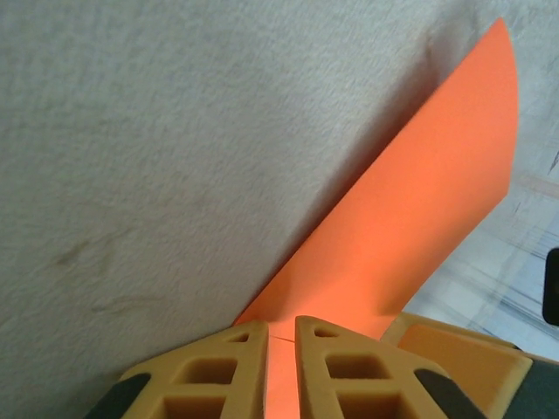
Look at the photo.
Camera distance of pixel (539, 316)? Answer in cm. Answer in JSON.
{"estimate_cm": 59.4}
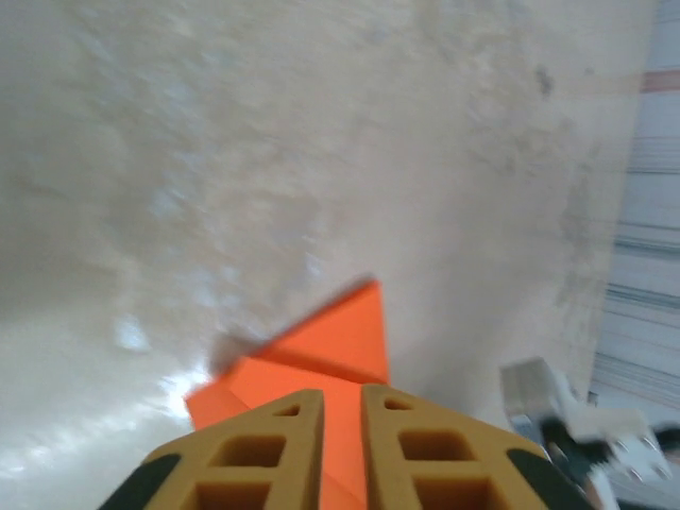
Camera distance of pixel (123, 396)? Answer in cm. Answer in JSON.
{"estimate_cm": 12.2}
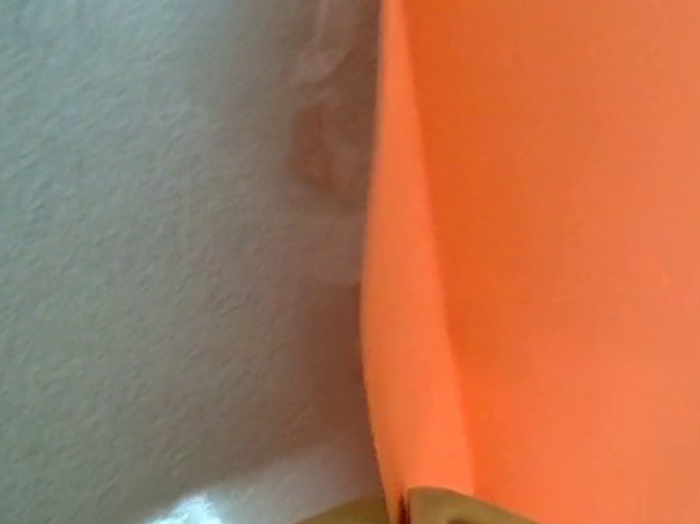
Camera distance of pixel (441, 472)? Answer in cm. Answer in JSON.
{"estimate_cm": 11.1}
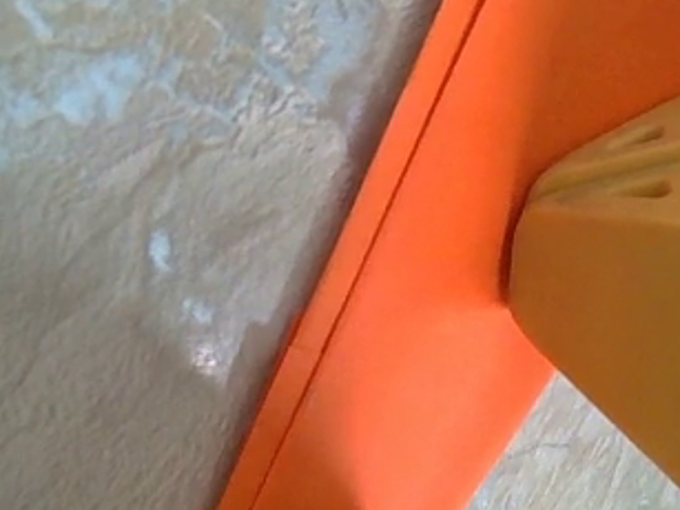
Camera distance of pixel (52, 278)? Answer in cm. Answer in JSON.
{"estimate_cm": 6.2}
